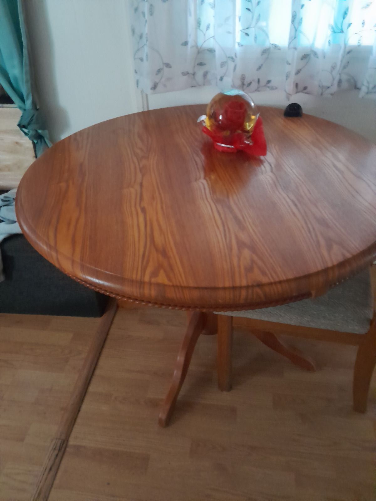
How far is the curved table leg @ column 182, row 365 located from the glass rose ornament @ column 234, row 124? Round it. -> 0.7 m
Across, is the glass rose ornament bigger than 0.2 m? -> No
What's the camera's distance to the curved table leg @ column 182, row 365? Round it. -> 1.5 m
